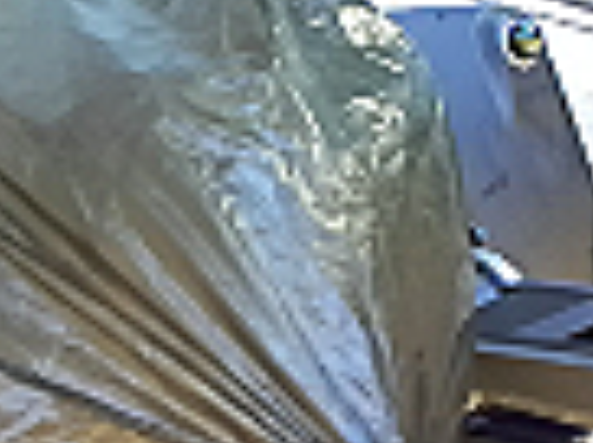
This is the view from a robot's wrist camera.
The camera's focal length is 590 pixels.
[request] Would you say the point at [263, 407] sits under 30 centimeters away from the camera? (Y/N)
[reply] Y
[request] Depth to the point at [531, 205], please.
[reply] around 62.1 centimeters
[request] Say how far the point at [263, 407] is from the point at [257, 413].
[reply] around 0.2 centimeters
